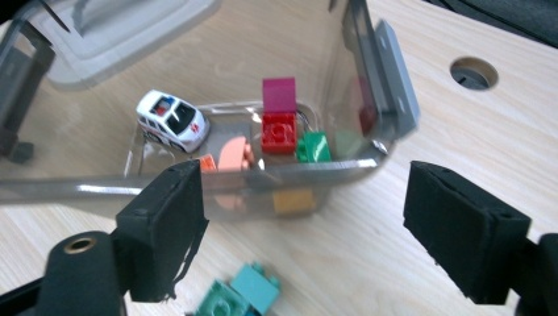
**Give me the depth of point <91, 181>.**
Roughly 13.6 cm from the viewpoint.

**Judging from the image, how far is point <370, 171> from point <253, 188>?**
About 5.4 cm apart.

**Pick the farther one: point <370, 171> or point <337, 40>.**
Point <337, 40> is farther.

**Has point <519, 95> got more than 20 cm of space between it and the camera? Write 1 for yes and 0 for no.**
1

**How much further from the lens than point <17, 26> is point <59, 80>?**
Point <59, 80> sits 13.7 cm further back.

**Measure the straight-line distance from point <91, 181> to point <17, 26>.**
That's roughly 14.5 cm.

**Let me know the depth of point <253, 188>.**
About 13.1 cm.

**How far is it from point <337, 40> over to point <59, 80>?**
Around 32.0 cm.

